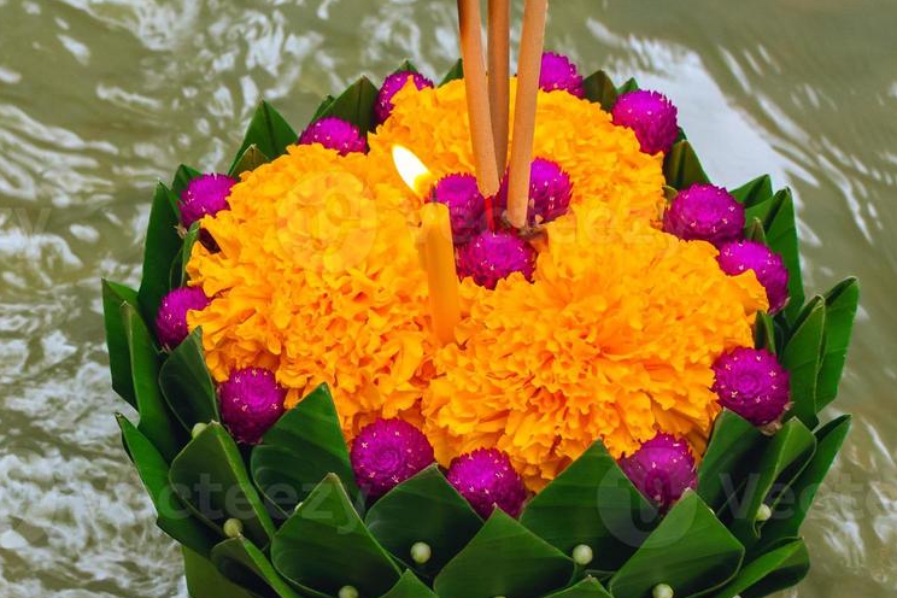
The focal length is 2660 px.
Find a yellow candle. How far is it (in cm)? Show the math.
Pixel: (440, 271)
Opposite edges: (433, 204), (449, 345)
Apparent size = sqrt((449 - 433)^2 + (345 - 204)^2) = 142 px
Real size: about 3.7 cm
Depth = focal length * real size / apparent size = 2660 * 3.7 / 142 = 69.3 cm
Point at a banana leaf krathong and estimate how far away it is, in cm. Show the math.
Pixel: (434, 539)
Opposite edges: (140, 480), (798, 523)
Apparent size = sqrt((798 - 140)^2 + (523 - 480)^2) = 659 px
Real size: about 17.6 cm
Depth = focal length * real size / apparent size = 2660 * 17.6 / 659 = 71.0 cm
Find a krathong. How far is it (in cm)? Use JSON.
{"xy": [481, 376], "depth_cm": 69.6}
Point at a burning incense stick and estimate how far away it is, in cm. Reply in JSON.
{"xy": [534, 11], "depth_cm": 70.1}
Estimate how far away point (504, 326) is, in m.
0.699
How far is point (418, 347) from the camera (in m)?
0.710
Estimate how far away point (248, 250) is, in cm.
72.5
